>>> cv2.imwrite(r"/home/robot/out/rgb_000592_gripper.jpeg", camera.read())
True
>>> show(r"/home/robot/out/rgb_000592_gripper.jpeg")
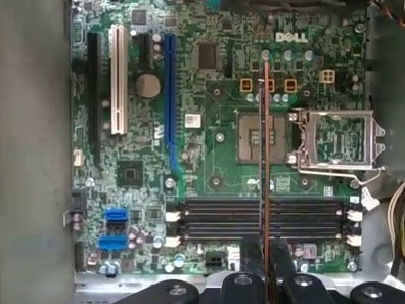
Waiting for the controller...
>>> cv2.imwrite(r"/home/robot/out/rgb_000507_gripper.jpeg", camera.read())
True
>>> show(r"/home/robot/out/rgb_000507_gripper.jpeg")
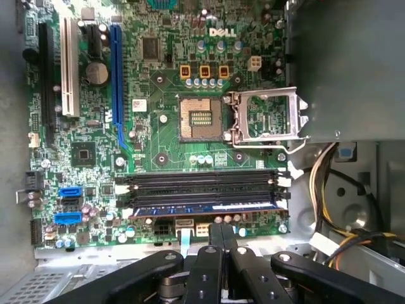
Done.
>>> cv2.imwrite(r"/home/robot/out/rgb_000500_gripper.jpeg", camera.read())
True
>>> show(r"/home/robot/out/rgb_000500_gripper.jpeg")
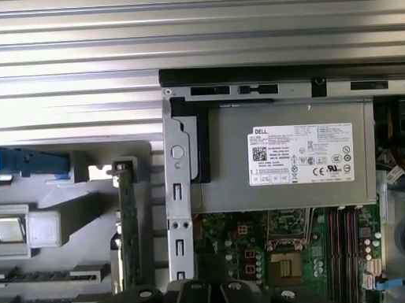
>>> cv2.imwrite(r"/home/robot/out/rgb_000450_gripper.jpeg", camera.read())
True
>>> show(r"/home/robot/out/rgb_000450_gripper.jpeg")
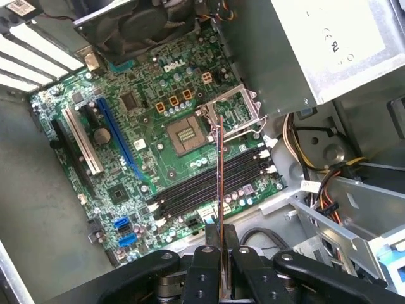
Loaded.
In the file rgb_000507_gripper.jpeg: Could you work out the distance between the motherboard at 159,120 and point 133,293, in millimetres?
169
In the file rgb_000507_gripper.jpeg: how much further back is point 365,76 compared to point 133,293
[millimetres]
65
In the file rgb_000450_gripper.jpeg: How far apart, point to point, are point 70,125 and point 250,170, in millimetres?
225
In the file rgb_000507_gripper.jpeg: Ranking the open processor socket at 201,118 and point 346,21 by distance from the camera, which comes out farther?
open processor socket at 201,118
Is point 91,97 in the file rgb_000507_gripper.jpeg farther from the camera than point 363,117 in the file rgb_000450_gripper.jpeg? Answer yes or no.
no
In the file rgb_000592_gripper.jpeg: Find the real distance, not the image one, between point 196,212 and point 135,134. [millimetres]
83
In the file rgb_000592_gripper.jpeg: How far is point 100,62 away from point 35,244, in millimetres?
146
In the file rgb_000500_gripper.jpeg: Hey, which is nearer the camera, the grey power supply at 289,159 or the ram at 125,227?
grey power supply
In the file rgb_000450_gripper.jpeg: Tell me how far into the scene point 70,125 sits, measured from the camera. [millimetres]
295
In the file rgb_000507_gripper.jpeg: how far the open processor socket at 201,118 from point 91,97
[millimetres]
104
